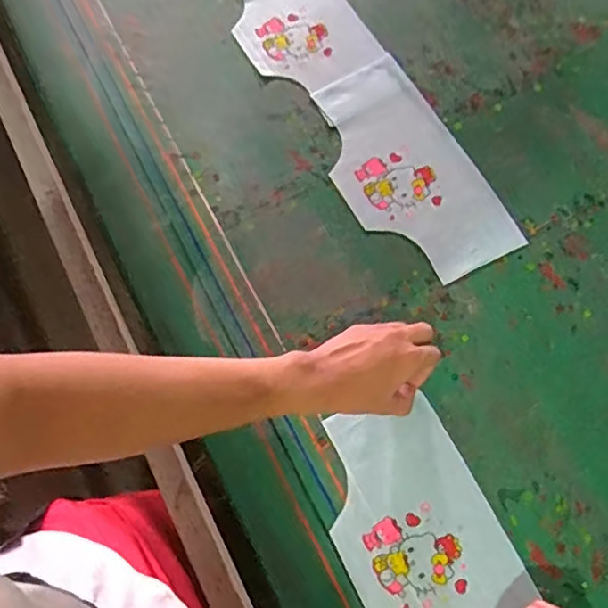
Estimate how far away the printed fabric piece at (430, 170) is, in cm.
73.0
